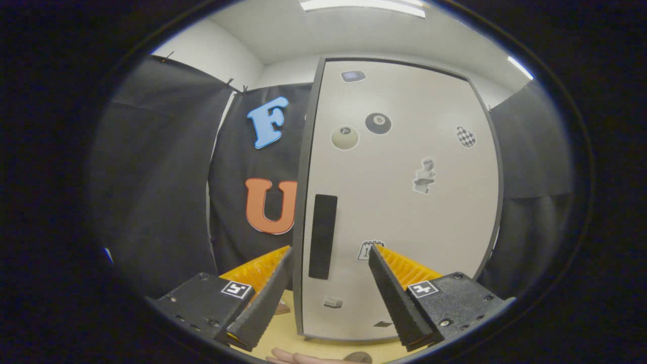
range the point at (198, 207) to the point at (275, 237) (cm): 54.5
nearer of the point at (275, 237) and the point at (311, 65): point at (275, 237)
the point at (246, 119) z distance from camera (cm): 92.0
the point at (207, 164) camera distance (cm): 84.1
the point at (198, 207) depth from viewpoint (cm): 78.3
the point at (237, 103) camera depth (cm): 93.8
